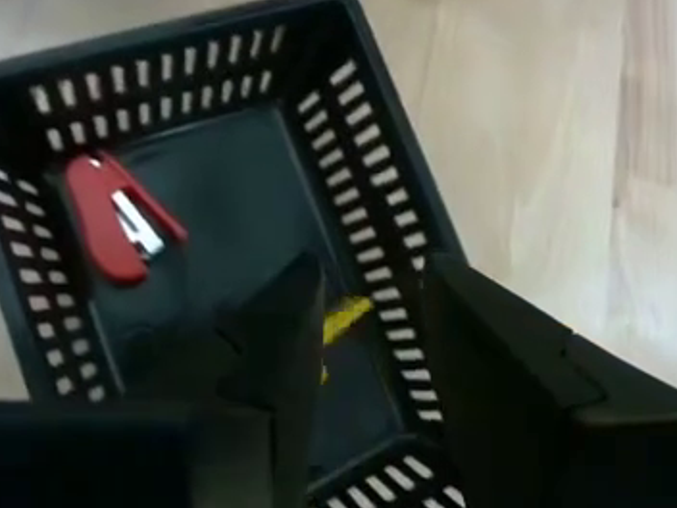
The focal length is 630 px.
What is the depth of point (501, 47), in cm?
26.9
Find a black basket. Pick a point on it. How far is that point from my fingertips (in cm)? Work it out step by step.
Where the fingertips would meet: pixel (371, 280), depth ~ 11.0 cm
Black basket: pixel (237, 99), depth ~ 21.2 cm
Forward = object depth - fingertip depth = 21.2 - 11.0 = 10.2 cm
Right of the fingertips ~ -3.6 cm
Down from the fingertips ~ -4.4 cm
Distance = sqrt(forward**2 + right**2 + down**2) = sqrt(10.2**2 + (-3.6)**2 + (-4.4)**2) = 11.7 cm
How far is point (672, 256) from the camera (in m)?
0.27
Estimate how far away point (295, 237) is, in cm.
21.9
